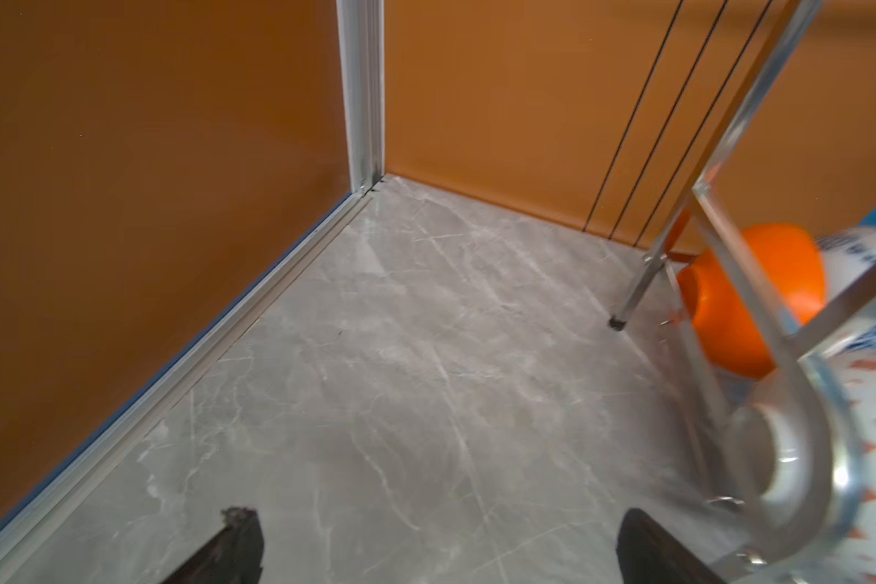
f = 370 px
how much further does the gripper need to advance to be level with the plain orange bowl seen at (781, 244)
A rough figure will do. Use a full sentence. Answer: Depth-wise, along the approach, the plain orange bowl lies in front of the fingers by 0.18 meters.
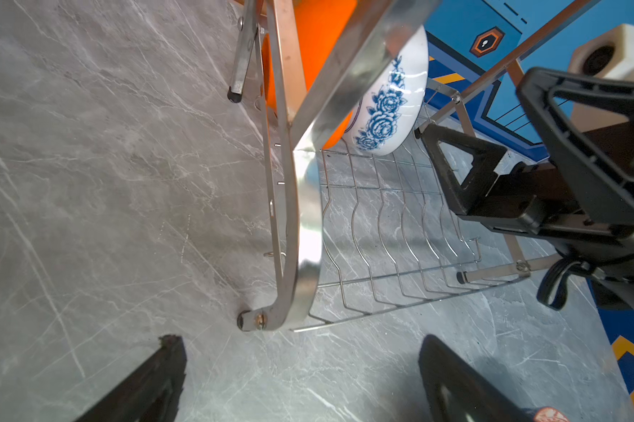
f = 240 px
how much further does the gripper need to advance to be level with the dish rack seen at (369, 255)
A rough figure will do. Use a full sentence. Answer: Depth-wise, along the approach, the dish rack seen at (369, 255) lies in front of the fingers by 0.18 meters.
